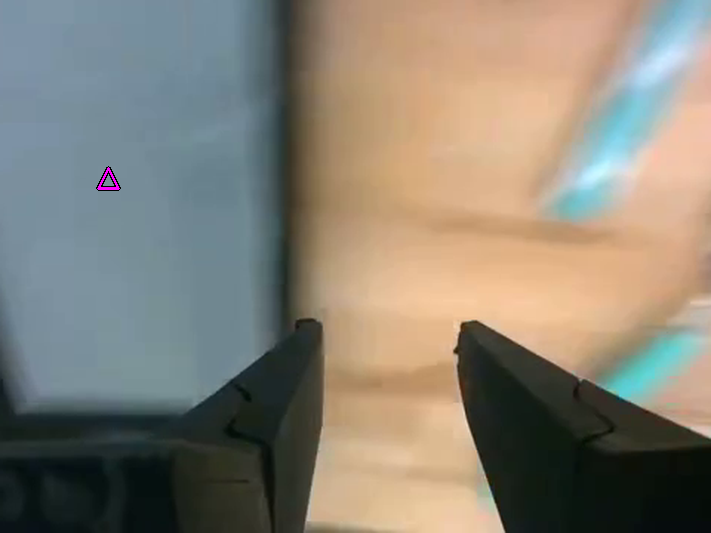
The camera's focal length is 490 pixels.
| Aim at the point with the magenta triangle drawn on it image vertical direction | up |
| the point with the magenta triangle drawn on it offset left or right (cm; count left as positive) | 9 |
